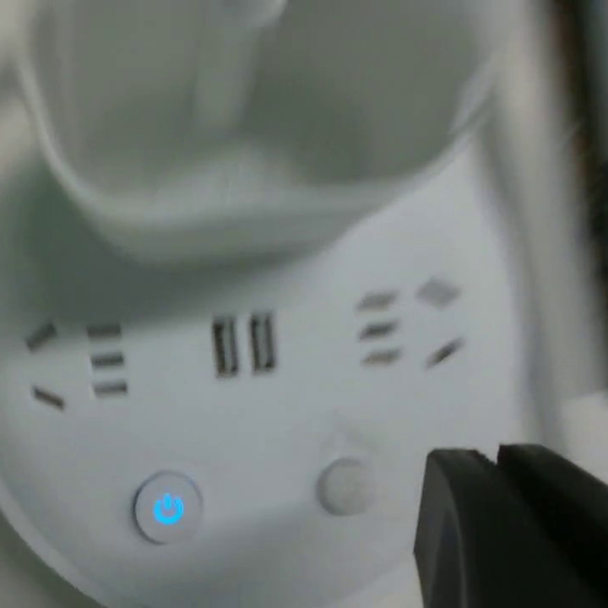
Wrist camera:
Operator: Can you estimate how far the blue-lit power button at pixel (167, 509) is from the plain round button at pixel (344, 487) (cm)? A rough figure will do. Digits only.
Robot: 4
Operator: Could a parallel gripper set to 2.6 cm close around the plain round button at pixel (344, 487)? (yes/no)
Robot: Yes
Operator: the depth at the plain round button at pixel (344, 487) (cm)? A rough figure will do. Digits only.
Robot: 19
